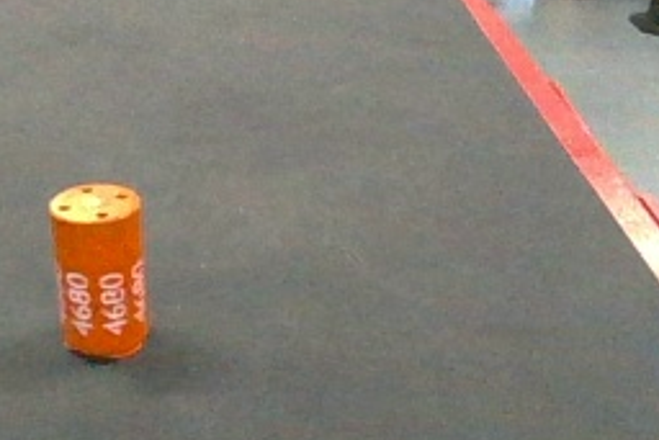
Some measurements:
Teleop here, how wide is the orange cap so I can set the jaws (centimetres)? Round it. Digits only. 4
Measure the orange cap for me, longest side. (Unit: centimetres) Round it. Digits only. 9
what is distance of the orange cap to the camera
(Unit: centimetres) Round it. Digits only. 50
